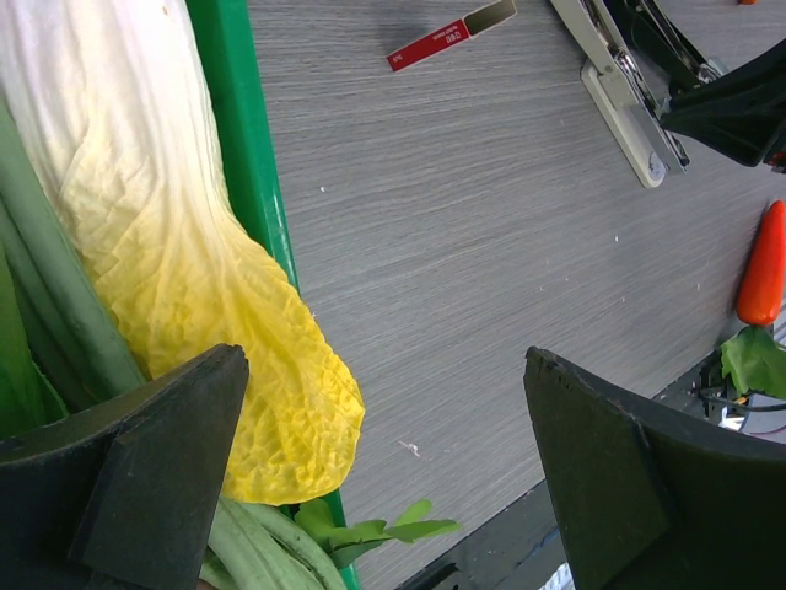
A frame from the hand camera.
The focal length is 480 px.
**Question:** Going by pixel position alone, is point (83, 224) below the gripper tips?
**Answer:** No.

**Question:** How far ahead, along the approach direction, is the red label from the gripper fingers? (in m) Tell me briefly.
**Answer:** About 0.179 meters.

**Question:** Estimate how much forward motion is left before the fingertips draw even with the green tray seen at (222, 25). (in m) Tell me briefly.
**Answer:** About 0.116 meters along the axis.

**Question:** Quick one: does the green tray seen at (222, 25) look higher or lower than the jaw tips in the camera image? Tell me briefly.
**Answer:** In the camera image, the green tray seen at (222, 25) appears higher than the jaw tips.

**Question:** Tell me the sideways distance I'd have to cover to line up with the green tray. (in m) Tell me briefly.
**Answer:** 0.061 meters to the left, more or less.

